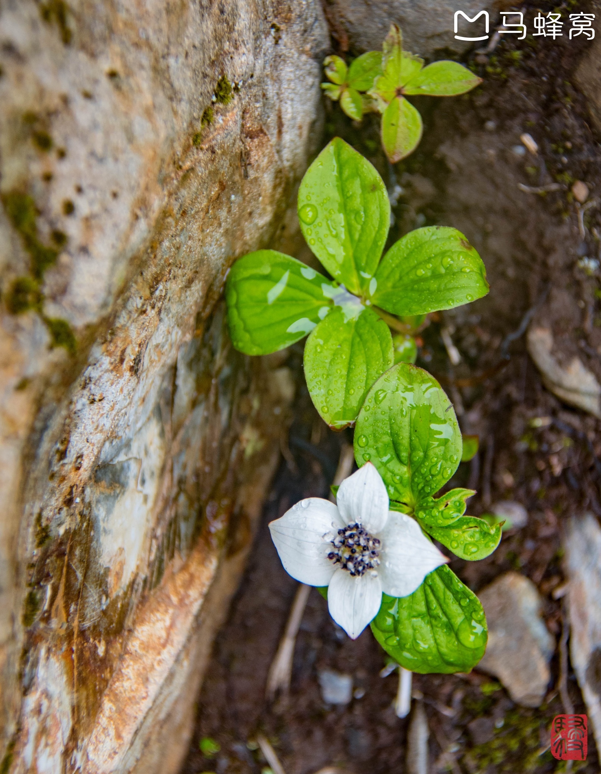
Which is farther out, the point at (1, 501) or the white flower near (354, 549)?
=> The white flower near (354, 549).
Which is farther out, the point at (5, 305) or the green leaf near (345, 214)?
=> The green leaf near (345, 214).
How far back from the lens is the point at (230, 594)? Report lengths in inches.
=> 8.5 inches.
Could you estimate how far the point at (472, 576) is from the camera? Report lengths in inches.
=> 7.9 inches.
